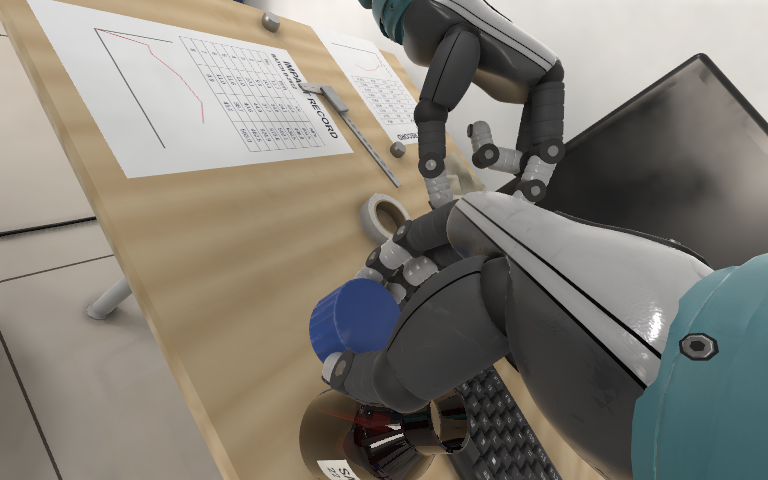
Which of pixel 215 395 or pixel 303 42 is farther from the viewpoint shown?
pixel 303 42

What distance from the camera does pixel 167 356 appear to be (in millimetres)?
235

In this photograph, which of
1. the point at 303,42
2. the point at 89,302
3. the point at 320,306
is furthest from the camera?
the point at 89,302

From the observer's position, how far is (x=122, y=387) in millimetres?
750

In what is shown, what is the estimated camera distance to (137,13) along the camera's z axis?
0.360m

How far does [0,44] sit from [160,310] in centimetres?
137.9

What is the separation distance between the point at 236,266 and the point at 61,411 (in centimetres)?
76.4

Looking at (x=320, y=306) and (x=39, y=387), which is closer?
(x=320, y=306)

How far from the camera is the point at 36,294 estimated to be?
2.415 ft

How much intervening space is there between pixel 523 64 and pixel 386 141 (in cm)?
40.7

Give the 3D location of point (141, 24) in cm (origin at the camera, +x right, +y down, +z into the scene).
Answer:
(-27.7, -24.6, 35.6)

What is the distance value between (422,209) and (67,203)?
992 millimetres

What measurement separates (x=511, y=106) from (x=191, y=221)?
2.359 ft

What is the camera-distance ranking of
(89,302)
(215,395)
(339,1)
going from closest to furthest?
(215,395), (89,302), (339,1)

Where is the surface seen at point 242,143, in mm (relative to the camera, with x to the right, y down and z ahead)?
(-165, -113, 363)

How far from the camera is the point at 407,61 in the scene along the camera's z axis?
859 millimetres

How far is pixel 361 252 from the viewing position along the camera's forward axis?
39.8 centimetres

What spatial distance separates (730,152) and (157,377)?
1.154 m

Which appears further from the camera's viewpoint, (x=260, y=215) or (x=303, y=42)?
(x=303, y=42)

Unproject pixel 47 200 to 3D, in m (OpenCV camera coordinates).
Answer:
(-0.901, -0.106, 0.833)

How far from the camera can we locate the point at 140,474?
701mm

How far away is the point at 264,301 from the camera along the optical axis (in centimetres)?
29.0

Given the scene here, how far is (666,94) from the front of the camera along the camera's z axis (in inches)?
14.33
